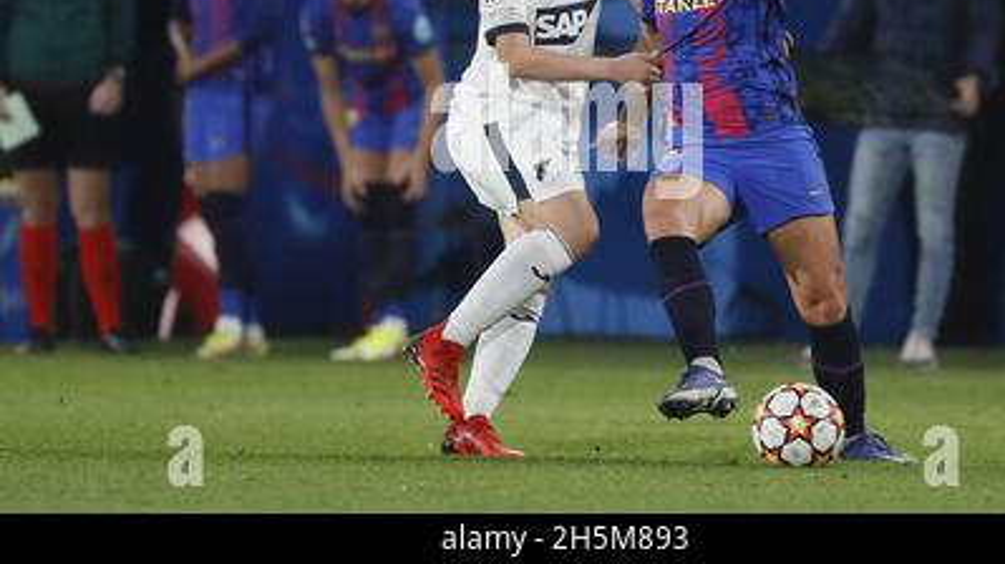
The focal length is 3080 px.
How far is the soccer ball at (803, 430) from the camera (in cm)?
1003.9
